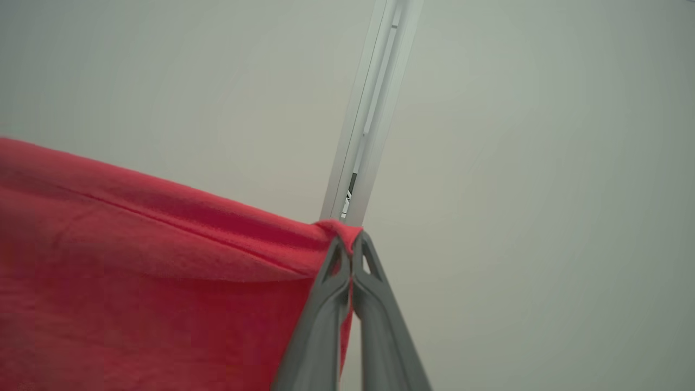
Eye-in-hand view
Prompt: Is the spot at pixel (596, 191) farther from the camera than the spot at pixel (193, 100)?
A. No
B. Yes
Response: A. No

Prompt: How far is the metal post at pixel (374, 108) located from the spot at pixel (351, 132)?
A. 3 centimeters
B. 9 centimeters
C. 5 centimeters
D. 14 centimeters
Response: C. 5 centimeters

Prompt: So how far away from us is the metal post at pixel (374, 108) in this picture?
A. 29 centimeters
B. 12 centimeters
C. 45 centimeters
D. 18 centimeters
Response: C. 45 centimeters

